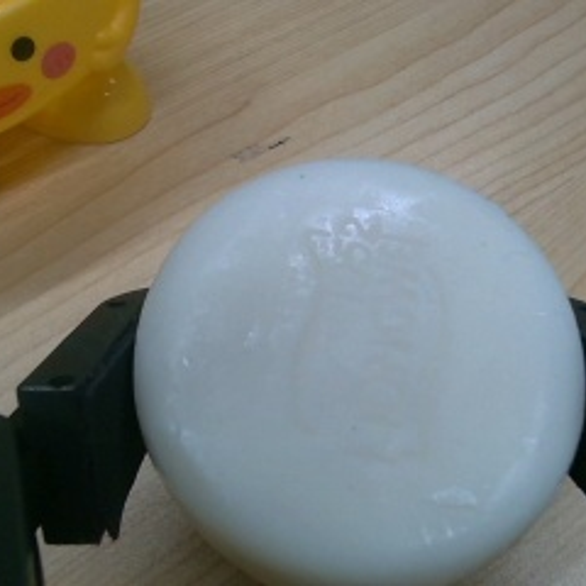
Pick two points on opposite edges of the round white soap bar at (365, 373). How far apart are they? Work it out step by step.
Physical size ≈ 6.2 cm
Edges: (135, 373), (582, 373)
Size in the image = 582 − 135 = 447 px
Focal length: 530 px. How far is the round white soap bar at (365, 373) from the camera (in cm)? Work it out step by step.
Depth = focal length × physical size ÷ size in the image = 530 × 6.2 ÷ 447 = 7.4 cm
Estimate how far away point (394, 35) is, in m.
0.192
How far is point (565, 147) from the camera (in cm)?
16.7
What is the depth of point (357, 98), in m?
0.177
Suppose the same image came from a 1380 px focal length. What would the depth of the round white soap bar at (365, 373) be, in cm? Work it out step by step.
Depth = focal length × physical size ÷ size in the image = 1380 × 6.2 ÷ 447 = 19.1 cm
